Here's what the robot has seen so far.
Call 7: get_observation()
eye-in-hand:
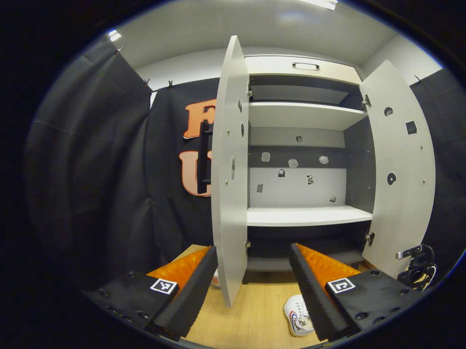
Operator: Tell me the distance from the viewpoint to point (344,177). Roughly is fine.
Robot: around 62 cm
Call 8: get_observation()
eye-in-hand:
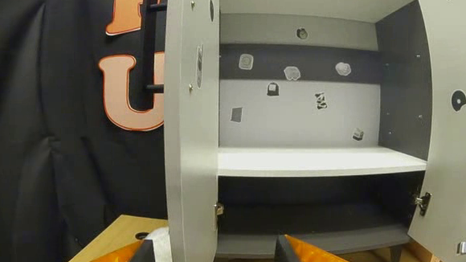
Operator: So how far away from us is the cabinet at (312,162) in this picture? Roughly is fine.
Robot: around 50 cm
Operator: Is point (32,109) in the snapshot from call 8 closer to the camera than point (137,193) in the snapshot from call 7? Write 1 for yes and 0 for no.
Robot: 1
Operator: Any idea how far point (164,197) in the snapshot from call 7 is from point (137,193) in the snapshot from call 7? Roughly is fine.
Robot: around 18 cm
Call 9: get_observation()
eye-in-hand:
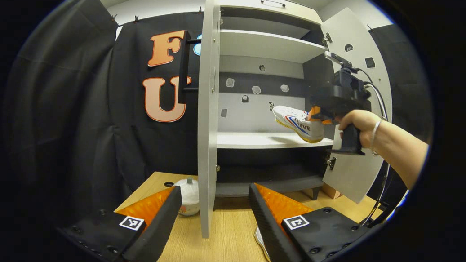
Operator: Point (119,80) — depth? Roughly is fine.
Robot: around 63 cm
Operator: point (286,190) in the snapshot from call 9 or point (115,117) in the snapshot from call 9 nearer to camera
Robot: point (286,190) in the snapshot from call 9
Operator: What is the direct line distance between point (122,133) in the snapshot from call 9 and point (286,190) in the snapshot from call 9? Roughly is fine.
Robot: around 92 cm
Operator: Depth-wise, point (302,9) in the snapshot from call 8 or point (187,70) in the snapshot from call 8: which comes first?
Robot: point (187,70) in the snapshot from call 8
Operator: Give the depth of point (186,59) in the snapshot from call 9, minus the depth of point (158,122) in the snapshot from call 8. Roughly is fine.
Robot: -62 cm
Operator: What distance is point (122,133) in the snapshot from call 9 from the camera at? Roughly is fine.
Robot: around 69 cm
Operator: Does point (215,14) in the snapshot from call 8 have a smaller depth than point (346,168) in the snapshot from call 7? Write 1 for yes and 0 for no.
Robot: 1
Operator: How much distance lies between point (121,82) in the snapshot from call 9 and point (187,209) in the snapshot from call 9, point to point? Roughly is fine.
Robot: around 88 cm
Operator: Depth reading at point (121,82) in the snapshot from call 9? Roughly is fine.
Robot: around 64 cm
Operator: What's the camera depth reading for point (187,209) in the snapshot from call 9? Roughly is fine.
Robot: around 40 cm
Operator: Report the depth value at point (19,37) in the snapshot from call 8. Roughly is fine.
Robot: around 62 cm
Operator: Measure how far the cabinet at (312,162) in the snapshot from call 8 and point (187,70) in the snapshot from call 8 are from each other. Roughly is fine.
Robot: around 37 cm
